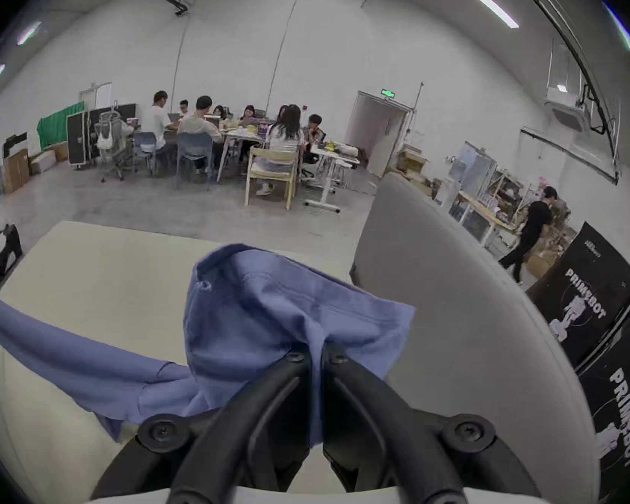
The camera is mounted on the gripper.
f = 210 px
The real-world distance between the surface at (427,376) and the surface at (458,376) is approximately 10.2 centimeters.
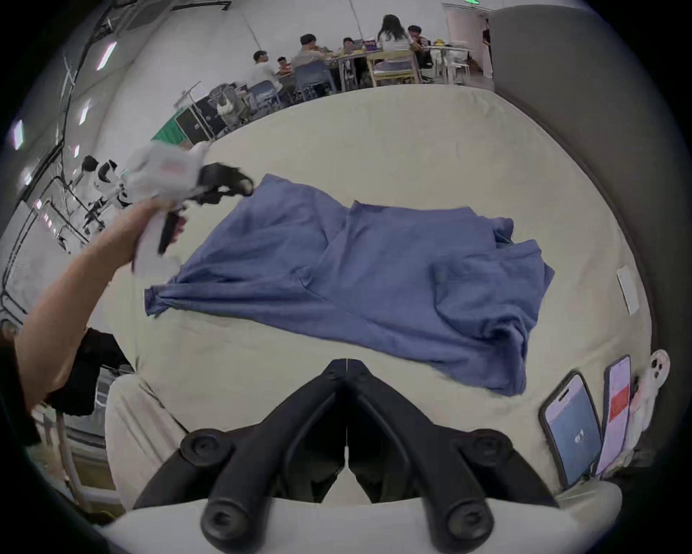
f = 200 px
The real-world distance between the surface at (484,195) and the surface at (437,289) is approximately 19.0 centimeters.
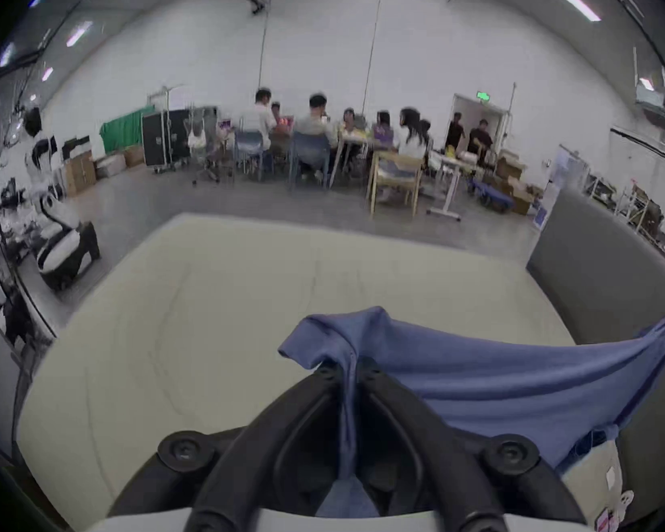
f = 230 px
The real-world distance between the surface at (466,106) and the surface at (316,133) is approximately 439.3 centimeters.
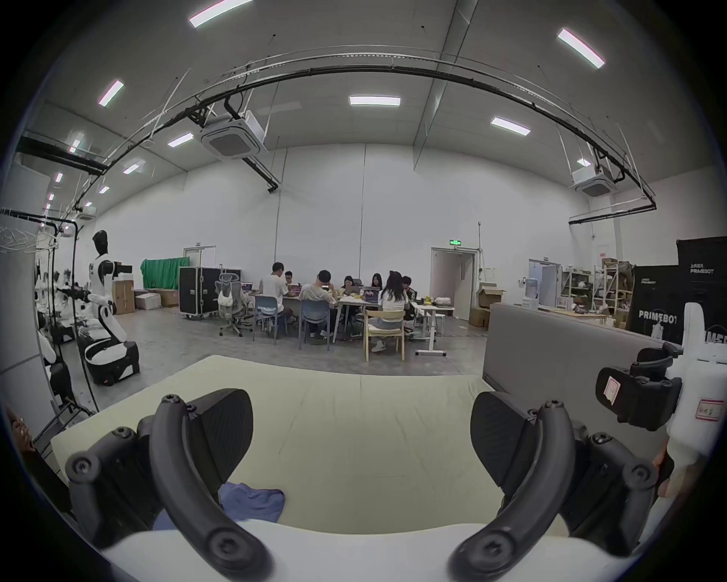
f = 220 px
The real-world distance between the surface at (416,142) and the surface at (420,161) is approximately 65.7 centimeters.
